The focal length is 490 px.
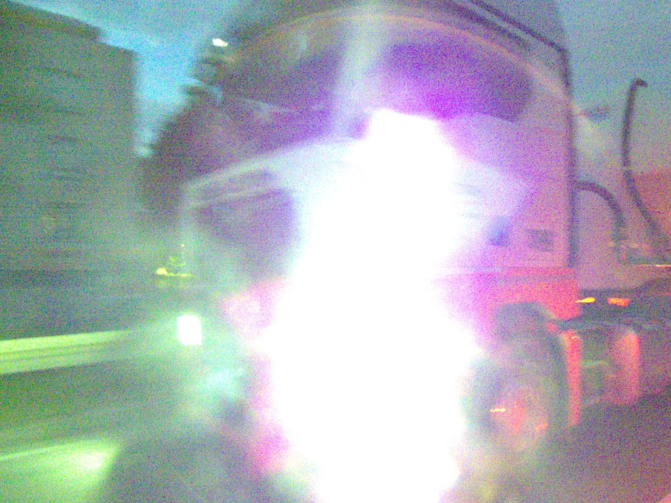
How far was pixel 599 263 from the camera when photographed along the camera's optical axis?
221 inches

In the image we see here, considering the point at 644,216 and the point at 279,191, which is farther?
the point at 644,216

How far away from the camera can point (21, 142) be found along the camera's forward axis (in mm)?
27300

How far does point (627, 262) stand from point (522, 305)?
3.42 m

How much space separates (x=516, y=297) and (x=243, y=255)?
215cm

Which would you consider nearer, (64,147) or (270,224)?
(270,224)

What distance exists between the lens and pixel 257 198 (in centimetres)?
379

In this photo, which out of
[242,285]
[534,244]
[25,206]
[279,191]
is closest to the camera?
[534,244]

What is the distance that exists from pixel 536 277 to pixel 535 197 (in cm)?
52

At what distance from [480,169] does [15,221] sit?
29836 millimetres

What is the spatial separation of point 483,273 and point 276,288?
4.80 feet

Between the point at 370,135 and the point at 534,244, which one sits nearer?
the point at 370,135

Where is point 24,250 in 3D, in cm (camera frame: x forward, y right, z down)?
(2414, -1427, -6)

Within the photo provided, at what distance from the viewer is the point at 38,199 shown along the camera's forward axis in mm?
27682

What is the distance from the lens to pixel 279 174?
3516 mm

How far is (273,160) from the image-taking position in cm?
363

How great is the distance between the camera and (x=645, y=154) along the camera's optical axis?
5.73 meters

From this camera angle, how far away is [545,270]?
11.1 ft

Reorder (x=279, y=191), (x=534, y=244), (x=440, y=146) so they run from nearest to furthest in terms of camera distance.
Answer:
1. (x=440, y=146)
2. (x=534, y=244)
3. (x=279, y=191)

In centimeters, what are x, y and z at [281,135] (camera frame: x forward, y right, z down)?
(371, -39, -82)

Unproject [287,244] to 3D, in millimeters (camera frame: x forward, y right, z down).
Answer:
(3410, -318, -46)

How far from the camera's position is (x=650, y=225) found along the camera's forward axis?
6.06m

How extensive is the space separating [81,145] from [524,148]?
99.3 feet
